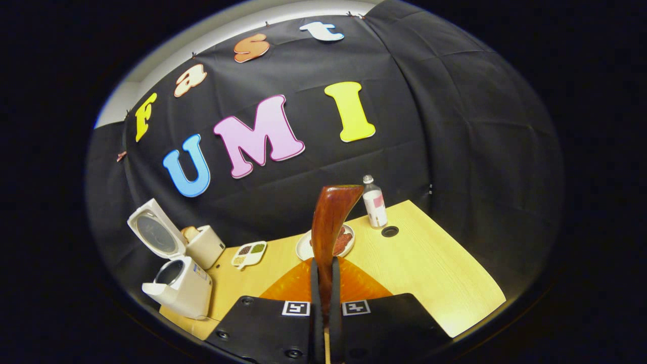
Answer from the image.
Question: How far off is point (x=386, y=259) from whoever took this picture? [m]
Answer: about 0.353 meters

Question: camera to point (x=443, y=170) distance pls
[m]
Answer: about 0.641 meters

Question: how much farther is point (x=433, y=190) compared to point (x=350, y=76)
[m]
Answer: about 0.161 meters

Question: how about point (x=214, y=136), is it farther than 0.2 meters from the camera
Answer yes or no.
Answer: yes

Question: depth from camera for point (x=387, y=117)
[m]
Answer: about 0.645 meters

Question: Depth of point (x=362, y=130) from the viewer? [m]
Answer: about 0.654 meters

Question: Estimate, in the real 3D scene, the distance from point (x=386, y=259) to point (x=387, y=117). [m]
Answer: about 0.656 meters

